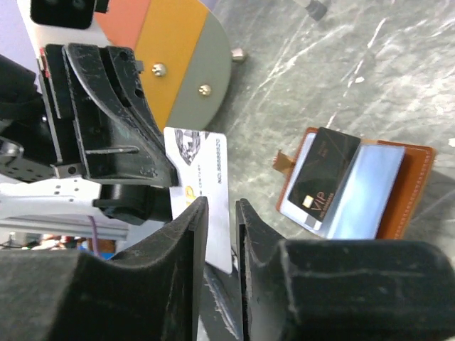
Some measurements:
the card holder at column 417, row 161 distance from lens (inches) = 7.3
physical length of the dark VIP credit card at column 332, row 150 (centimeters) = 8.4
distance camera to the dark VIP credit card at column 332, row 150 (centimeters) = 27.2
